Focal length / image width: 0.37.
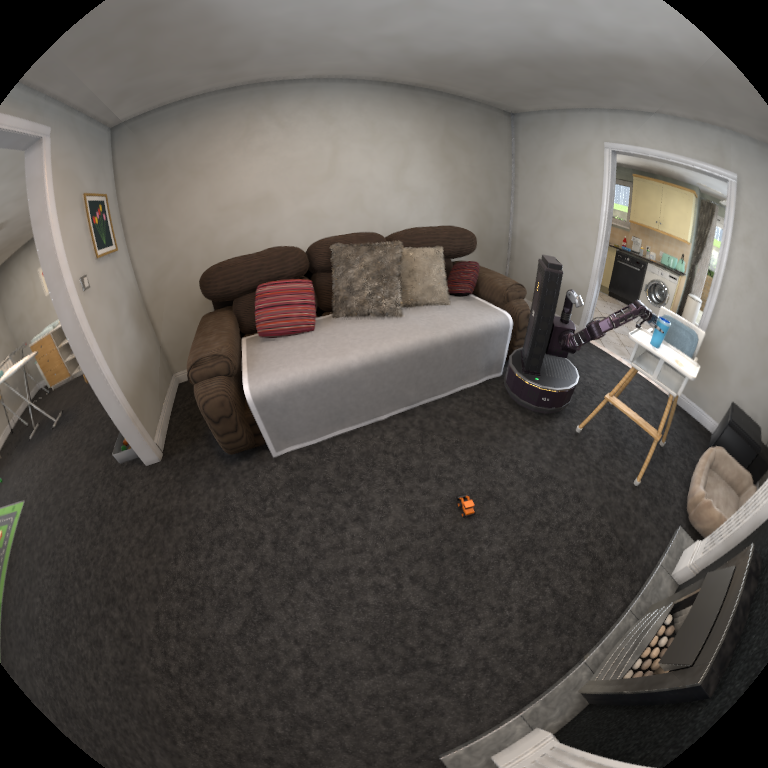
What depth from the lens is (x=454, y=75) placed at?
1303 mm

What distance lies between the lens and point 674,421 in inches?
57.55

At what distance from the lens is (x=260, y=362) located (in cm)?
146.7

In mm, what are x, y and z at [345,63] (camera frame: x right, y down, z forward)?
(-281, -2338, 1116)

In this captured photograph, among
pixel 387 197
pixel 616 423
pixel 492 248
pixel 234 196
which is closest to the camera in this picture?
pixel 616 423

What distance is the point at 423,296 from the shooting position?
1.90 m

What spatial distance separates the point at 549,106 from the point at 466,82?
3.119 ft

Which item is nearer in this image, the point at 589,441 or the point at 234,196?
the point at 589,441

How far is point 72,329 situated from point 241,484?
132.2 cm

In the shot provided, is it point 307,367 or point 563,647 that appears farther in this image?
point 307,367

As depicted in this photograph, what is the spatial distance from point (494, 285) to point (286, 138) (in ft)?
6.57

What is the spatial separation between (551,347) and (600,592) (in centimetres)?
140.2

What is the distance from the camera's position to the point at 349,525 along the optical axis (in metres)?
1.21

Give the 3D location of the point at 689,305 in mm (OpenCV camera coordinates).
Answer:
(4915, -1263, 2567)

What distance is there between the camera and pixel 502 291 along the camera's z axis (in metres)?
1.85

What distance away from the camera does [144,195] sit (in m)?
1.29

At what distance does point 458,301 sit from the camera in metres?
2.02

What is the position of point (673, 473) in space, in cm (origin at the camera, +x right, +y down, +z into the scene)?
(191.3, 59.1, 112.5)

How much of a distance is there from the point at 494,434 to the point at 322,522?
108.7 centimetres

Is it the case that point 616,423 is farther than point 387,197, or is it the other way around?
point 387,197

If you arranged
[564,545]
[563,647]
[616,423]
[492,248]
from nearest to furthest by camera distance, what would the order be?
[563,647], [564,545], [616,423], [492,248]

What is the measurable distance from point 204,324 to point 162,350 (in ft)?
3.22

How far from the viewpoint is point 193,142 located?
4.104ft
